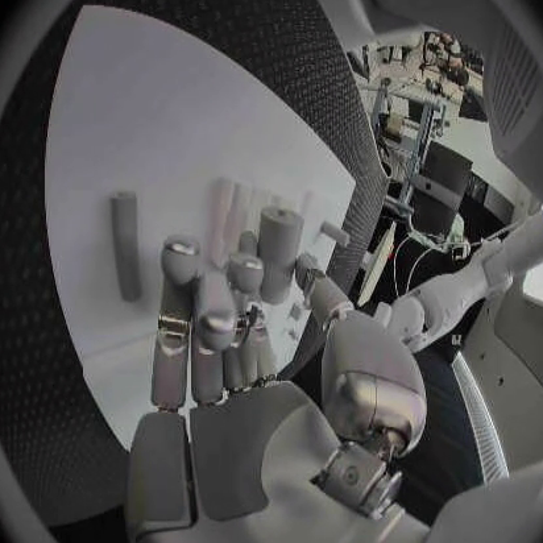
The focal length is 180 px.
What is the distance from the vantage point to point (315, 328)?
497 mm

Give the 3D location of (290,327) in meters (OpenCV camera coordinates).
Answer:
(0.036, 0.085, 0.326)

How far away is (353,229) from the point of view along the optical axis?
407 millimetres

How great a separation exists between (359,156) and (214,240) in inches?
11.33

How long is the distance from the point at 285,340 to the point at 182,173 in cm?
29.9

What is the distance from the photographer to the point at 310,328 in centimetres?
45.2

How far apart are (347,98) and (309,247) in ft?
0.584

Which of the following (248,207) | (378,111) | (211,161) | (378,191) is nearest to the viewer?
(211,161)

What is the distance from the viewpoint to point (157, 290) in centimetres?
11.3

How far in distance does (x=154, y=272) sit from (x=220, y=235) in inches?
2.17

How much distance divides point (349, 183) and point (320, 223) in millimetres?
104

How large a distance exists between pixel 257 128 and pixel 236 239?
75 mm

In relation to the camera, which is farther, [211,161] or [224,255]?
[224,255]

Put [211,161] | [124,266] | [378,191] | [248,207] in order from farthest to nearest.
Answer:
[378,191]
[248,207]
[211,161]
[124,266]

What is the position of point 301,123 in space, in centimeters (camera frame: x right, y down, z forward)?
(2.8, -11.6, 14.8)

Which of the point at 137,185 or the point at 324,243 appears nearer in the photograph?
the point at 137,185

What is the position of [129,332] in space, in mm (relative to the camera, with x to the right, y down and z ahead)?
(-107, 36, 105)

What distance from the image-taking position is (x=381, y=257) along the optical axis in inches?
48.17

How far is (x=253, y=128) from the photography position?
0.388 feet

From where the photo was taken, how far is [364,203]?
39.5 centimetres

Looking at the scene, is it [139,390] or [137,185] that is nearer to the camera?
[137,185]

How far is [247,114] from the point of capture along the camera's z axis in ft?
0.359

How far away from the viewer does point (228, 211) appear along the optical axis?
5.28 inches
